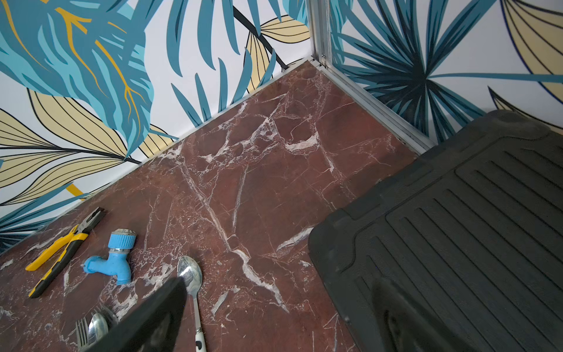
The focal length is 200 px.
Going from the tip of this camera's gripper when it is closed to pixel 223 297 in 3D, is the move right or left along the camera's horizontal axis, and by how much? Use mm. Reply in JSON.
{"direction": "left", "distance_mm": 79}

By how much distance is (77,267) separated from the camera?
38.4cm

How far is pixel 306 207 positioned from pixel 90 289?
1.348 feet

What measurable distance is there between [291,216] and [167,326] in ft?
0.777

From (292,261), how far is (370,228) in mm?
127

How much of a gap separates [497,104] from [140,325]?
378 mm

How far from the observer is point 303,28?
1.507 feet

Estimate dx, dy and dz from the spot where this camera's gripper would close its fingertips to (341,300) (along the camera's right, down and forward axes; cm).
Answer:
(6.0, 6.0, 8.9)

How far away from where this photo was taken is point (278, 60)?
1.591ft

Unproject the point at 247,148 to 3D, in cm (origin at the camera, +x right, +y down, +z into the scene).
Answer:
(-6.1, -4.7, 40.1)

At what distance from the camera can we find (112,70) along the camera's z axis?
1.177 feet

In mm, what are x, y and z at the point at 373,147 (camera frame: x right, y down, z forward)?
(159, -41, 327)

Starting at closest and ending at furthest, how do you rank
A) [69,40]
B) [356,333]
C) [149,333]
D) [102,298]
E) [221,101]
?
[149,333] → [356,333] → [69,40] → [102,298] → [221,101]

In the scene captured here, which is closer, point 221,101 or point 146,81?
point 146,81

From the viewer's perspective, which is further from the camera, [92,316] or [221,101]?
[221,101]

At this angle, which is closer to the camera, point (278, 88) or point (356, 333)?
point (356, 333)

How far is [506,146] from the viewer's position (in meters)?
0.199

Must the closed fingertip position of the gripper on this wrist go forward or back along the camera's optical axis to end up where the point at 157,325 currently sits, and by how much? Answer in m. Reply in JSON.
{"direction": "back", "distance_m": 0.017}

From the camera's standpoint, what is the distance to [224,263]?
30.7 centimetres

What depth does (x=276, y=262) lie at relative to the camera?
11.33 inches

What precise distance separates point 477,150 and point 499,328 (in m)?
0.150

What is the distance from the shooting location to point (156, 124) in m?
0.457

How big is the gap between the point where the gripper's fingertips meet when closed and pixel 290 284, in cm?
19.8

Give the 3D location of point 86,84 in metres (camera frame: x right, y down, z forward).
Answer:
(-0.345, -0.150, 0.356)

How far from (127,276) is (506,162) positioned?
0.520m

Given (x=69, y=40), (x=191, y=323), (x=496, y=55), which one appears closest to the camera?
(x=496, y=55)

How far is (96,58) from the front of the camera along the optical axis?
0.339m
